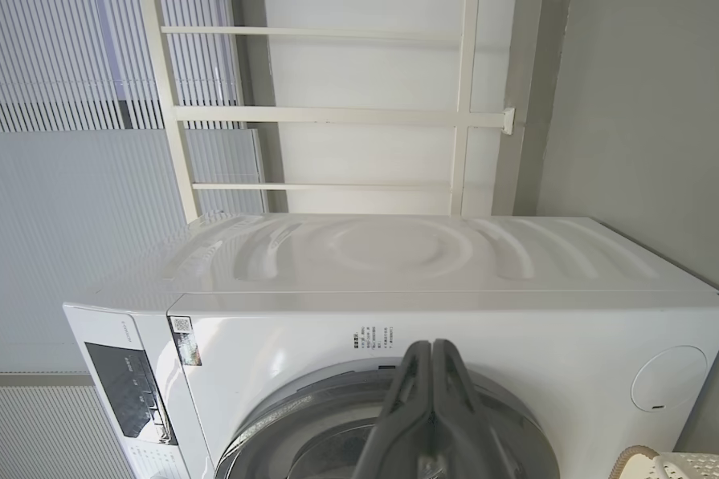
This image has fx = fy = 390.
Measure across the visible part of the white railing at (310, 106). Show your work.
True size ≈ 74.2 cm
Edges: (161, 110), (469, 103)
Apparent size = sqrt((469 - 161)^2 + (110 - 103)^2) = 308 px
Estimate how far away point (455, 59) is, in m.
1.026
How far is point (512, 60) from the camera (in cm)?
106.2
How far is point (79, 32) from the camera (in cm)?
88.3
